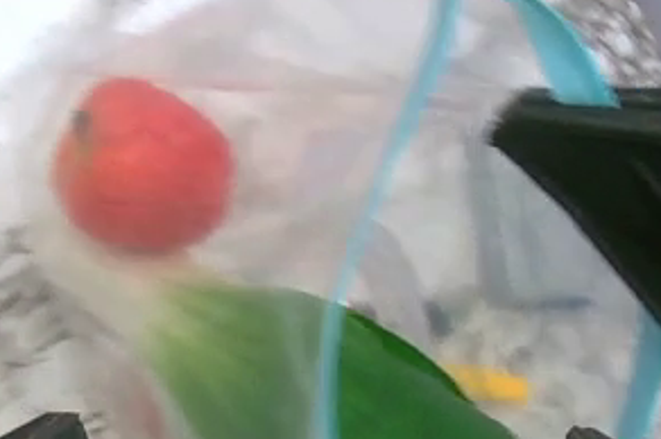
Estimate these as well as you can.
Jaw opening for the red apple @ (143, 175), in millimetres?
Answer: about 70mm
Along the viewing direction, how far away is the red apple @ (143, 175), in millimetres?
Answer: about 338mm
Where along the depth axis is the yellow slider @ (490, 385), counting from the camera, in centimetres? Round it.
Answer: about 55cm
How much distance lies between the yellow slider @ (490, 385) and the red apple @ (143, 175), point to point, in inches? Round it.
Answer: about 11in
